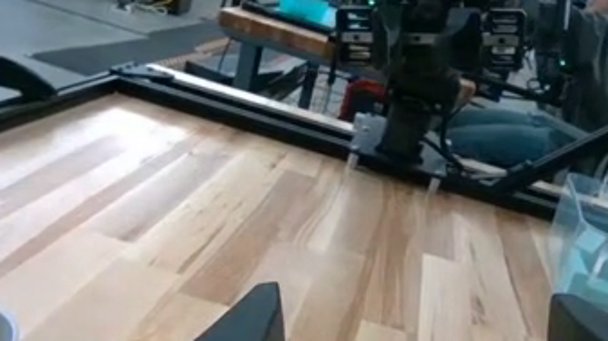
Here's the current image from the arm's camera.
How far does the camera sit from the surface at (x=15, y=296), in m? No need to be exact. 0.38 m.
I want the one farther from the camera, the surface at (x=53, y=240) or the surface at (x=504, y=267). The surface at (x=504, y=267).
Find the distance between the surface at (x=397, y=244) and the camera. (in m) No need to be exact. 0.56 m.
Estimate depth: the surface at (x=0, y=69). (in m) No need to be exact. 0.65 m.
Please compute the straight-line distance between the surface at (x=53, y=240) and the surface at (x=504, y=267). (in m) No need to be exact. 0.40 m.
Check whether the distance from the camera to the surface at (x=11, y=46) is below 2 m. No.
